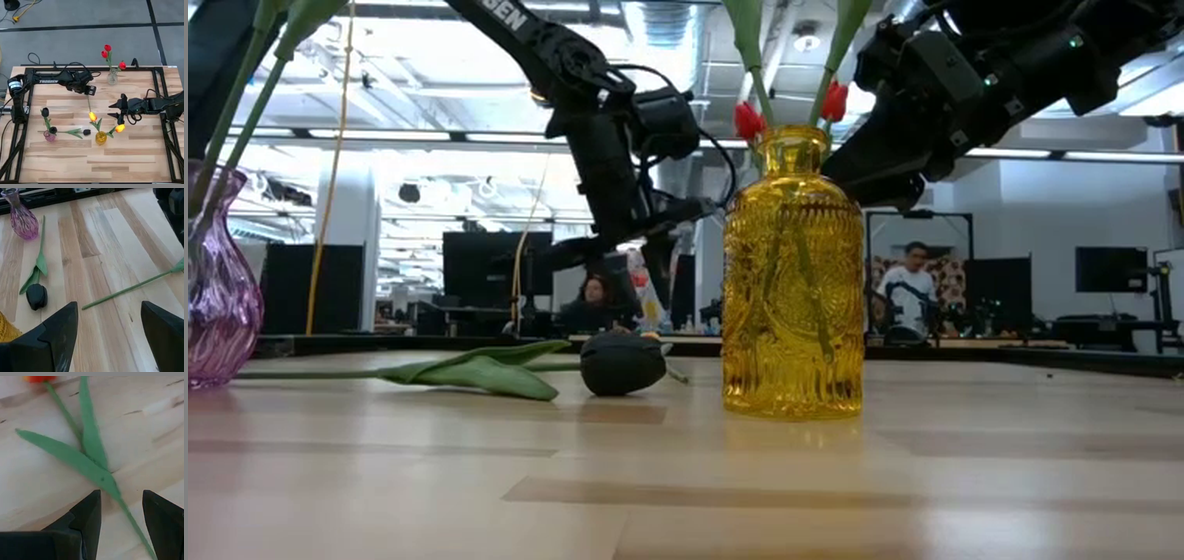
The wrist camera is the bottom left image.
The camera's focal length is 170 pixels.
Question: Calculate the end-effector-frame translation, excluding approach, that aligns the gripper with the leaves located at (90, 447). Report lengths in m. Use a full sentence.
Answer: Pointing the fingers straight at the leaves located at (90, 447) calls for a shift of 0.025 m to the left and 0.024 m up.

Question: What's the camera's distance to the leaves located at (90, 447)? Report lengths in m. Use a full sentence.
Answer: Relative to the camera, the leaves located at (90, 447) sit at a depth of 0.142 m.

Question: How far is the thin stem located at (117, 496) from my fingertips? Report lengths in m. Use a full sentence.
Answer: The distance from the fingertips to the thin stem located at (117, 496) is 0.056 m.

